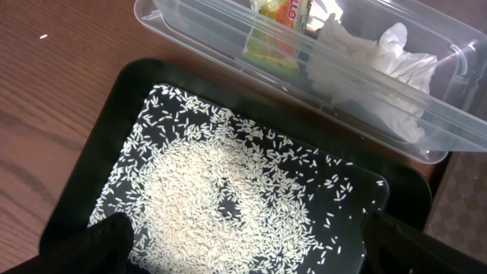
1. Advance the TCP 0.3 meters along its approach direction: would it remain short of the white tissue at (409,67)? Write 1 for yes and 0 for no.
0
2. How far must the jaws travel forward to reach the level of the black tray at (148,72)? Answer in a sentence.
The gripper's remaining advance to be level with the black tray at (148,72) is 15.2 centimeters.
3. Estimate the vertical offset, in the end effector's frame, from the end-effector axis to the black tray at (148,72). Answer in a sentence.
In gripper coordinates, the vertical correction needed to align with the black tray at (148,72) is 2.7 centimeters up.
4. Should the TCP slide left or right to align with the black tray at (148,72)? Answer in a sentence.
In this image, the black tray at (148,72) sits on the gripper's left.
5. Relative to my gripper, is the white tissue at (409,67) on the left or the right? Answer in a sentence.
The white tissue at (409,67) is positioned to the gripper's right.
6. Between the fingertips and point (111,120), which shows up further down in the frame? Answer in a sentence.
The fingertips are further down in the frame.
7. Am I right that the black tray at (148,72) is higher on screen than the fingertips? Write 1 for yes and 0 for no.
1.
